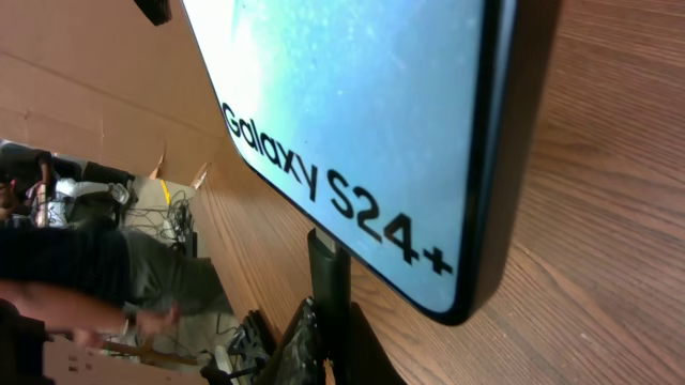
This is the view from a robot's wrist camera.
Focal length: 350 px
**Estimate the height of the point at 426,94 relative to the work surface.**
It's 37.1 centimetres up.

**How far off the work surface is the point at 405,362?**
Its height is 0.0 centimetres.

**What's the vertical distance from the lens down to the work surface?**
The camera is at 39.9 centimetres.

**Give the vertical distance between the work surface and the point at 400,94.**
Its height is 37.1 centimetres.

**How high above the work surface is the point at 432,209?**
It's 36.3 centimetres up.

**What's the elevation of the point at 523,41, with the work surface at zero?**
Its height is 37.2 centimetres.

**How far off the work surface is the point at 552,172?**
It's 0.0 centimetres up.

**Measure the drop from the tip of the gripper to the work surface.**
The drop is 32.3 centimetres.

